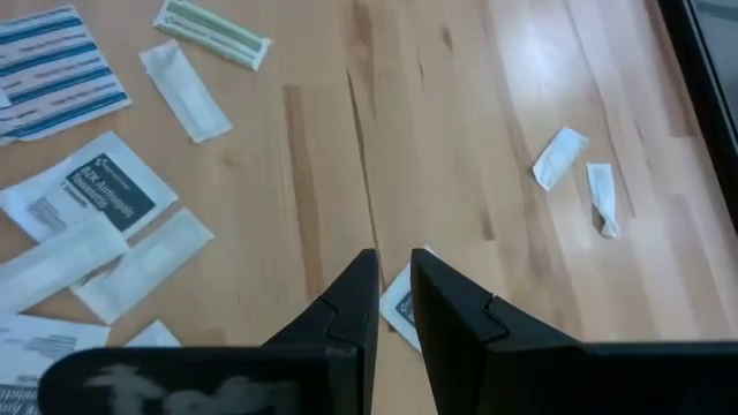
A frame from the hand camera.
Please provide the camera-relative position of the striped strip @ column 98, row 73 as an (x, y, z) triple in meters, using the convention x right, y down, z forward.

(-0.140, -0.068, 0.193)

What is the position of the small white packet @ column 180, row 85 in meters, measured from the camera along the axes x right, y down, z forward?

(-0.103, -0.066, 0.206)

